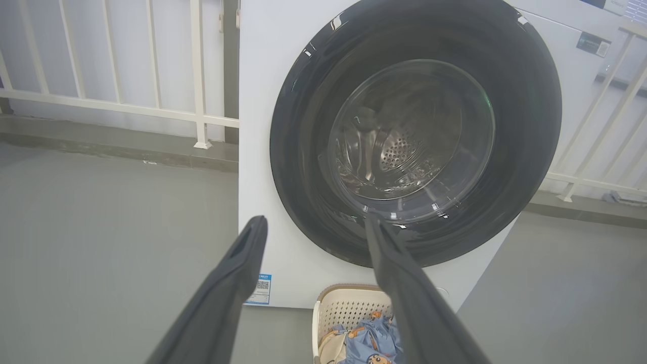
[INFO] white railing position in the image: (155, 111)
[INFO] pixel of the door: (525, 126)
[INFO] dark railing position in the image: Not in frame
